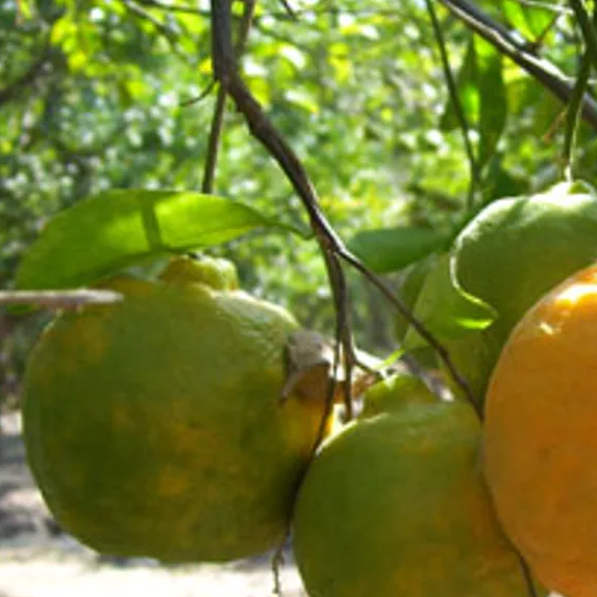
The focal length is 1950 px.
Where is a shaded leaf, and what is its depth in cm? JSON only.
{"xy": [130, 234], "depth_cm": 48.9}
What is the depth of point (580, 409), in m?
0.41
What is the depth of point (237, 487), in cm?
49.3
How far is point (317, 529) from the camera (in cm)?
48.1
